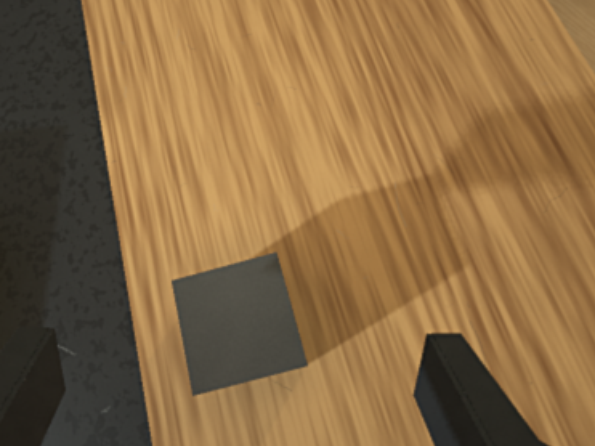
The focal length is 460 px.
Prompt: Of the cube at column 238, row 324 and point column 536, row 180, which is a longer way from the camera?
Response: point column 536, row 180

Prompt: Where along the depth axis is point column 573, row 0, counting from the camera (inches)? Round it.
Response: 52 in

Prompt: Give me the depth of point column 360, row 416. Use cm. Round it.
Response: 18 cm

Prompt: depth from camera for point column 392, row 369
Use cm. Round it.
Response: 19 cm

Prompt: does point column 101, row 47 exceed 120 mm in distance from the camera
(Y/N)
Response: Y

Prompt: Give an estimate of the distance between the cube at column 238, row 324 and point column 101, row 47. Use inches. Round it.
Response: 7 in

